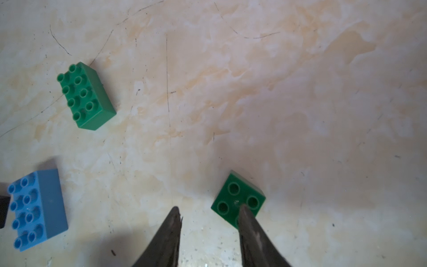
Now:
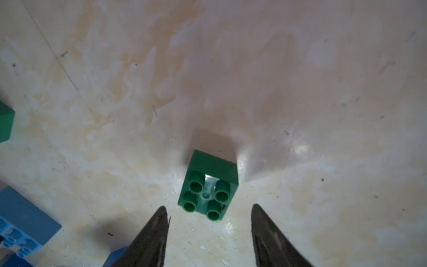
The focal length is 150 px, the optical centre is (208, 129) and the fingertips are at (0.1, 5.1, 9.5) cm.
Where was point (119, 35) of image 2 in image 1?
[210, 91]
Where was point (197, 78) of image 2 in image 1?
[247, 123]
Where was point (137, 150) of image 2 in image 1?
[189, 162]
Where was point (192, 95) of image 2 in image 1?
[241, 132]
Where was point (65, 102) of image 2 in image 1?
[156, 117]
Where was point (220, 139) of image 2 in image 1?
[255, 168]
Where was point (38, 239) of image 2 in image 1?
[47, 230]
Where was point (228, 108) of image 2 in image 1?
[263, 146]
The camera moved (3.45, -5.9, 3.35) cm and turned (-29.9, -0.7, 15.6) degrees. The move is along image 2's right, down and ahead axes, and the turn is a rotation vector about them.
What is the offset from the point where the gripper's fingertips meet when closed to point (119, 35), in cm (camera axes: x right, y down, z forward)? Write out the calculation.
Same point in image 1: (210, 91)
Lens distortion: small
Without the rotation = (210, 91) rotated by (29.9, 0.7, -15.6) degrees = (186, -14)
Disparity in x = 186 - 119 = 67 px
Pixels from centre = 186 - 208 = -22 px
Depth = (focal length · move right - pixels from centre · move ahead) / disparity = (150 · 3.45 - (-22) · 3.35) / 67 = (517.5 - (-73.7)) / 67 = 591.2 / 67 = 8.8 cm
Right of the camera ≈ -5.3 cm
Down from the camera ≈ -5.2 cm
From the fingertips = (right, down, depth) - fingertips = (-5.3, -5.2, 8.8) - (0.1, 5.1, 9.5) = (-5.4, -10.3, -0.7) cm
Between the fingers? no
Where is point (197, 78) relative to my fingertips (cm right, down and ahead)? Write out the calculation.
Same point in image 1: (247, 123)
Lens distortion: small
Without the rotation = (247, 123) rotated by (29.9, 0.7, -15.6) degrees = (241, 21)
Disparity in y = 21 - 78 = -57 px
Pixels from centre = 21 - 129 = -108 px
Depth = (focal length · move down - pixels from centre · move ahead) / disparity = (150 · (-5.9) - (-108) · 3.35) / (-57) = (-885 - (-361.8)) / (-57) = -523.2 / (-57) = 9.2 cm
Right of the camera ≈ -0.7 cm
Down from the camera ≈ -2.9 cm
From the fingertips = (right, down, depth) - fingertips = (-0.7, -2.9, 9.2) - (0.1, 5.1, 9.5) = (-0.8, -8.0, -0.3) cm
Between the fingers? no
